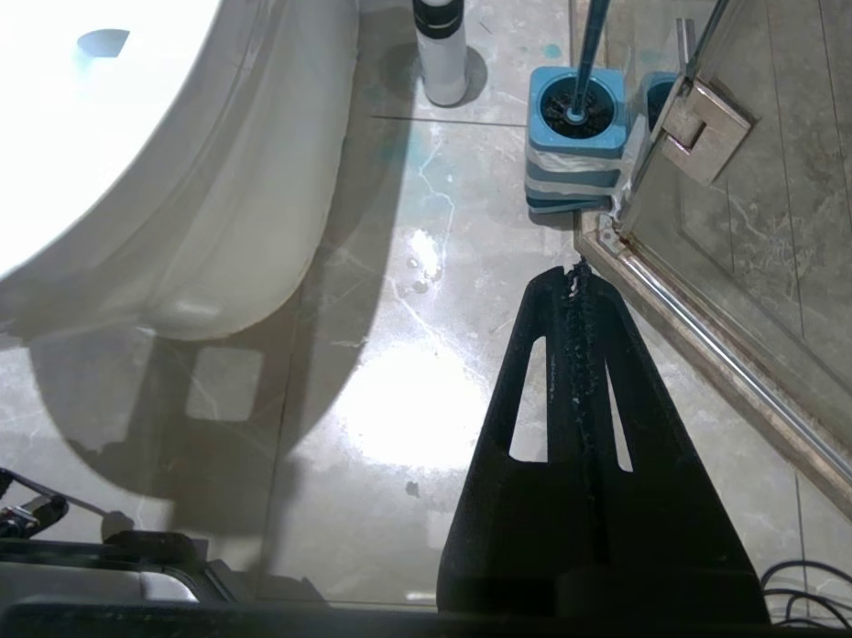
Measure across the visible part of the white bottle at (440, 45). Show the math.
Physical size ~ 5.4 cm
Endpoints: (419, 47), (465, 44)
Size in pixels = sqrt((465 - 419)**2 + (47 - 44)**2) = 46 px
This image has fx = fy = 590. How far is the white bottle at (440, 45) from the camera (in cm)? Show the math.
Distance = focal length * physical size / size in pixels = 590 * 5.4 / 46 = 69.3 cm
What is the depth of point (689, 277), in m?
0.598
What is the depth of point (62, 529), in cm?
61.2
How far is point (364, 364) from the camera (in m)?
0.669
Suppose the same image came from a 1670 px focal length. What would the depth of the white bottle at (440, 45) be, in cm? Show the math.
Distance = focal length * physical size / size in pixels = 1670 * 5.4 / 46 = 196.0 cm
